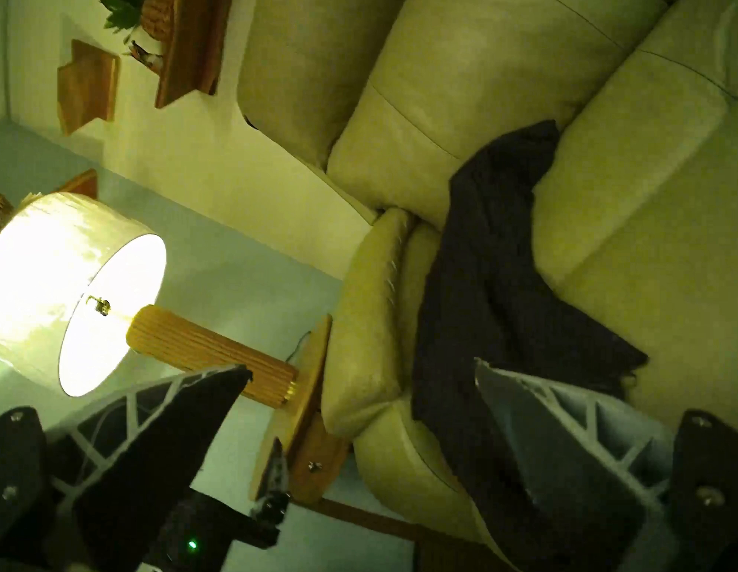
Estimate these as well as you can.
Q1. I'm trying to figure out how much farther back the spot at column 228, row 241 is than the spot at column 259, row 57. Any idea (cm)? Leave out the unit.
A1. 92.0

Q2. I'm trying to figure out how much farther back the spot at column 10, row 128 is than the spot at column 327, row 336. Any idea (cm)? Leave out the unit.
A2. 56.0

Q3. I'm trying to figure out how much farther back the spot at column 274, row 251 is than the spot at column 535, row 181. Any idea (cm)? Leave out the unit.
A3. 116.3

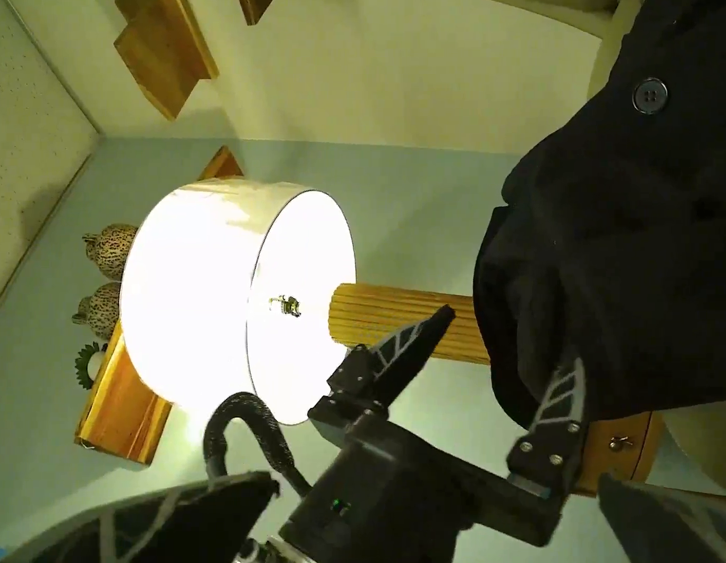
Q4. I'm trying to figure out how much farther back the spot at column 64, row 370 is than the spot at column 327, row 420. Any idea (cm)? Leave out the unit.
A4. 124.7

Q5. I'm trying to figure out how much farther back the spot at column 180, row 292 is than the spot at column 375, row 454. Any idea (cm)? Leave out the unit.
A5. 62.3

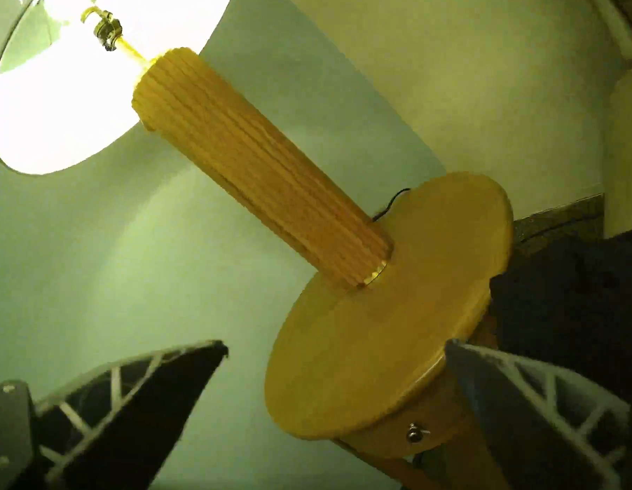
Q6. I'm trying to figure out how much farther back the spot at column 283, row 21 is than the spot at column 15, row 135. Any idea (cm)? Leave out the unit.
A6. 68.8

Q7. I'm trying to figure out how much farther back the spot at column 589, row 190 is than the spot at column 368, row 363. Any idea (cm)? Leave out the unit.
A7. 63.9

